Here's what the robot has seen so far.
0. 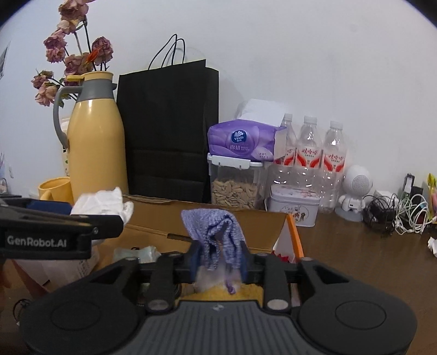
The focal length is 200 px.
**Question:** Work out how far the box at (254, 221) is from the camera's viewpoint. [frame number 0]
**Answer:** 30.1 cm.

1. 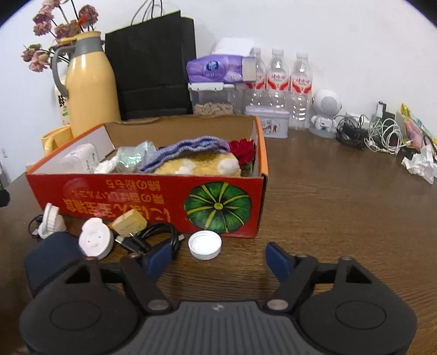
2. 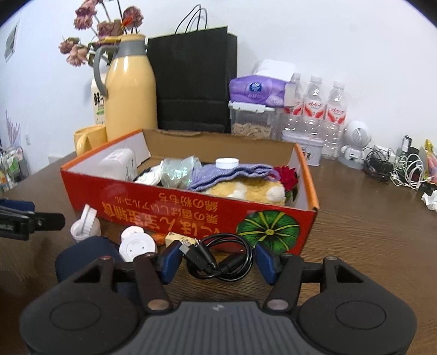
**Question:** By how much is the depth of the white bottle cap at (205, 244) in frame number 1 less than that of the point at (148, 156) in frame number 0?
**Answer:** 27.7 cm.

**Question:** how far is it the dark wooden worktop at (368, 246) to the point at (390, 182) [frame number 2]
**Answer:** 35.1 cm.

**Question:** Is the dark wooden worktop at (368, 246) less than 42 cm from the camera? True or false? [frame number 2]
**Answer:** True.

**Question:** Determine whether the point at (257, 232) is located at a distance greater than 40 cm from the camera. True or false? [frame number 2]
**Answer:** False.

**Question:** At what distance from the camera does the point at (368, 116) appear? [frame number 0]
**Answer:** 38.9 cm.

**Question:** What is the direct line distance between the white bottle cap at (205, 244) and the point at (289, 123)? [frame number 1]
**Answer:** 46.4 cm.

